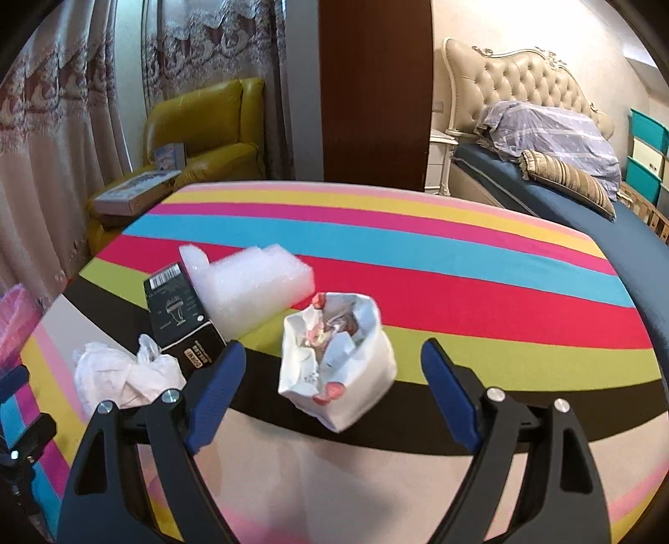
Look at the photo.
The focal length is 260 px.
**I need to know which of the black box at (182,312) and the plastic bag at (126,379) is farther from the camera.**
black box

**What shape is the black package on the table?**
It is a rectangular box.

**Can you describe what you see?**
A table with a colourful striped cover holds a small black box, white wrapping material, a crumpled white bag and an open white bag of wrappers, with a yellow armchair and a bed in the background.

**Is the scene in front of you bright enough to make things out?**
Yes, it's well lit.

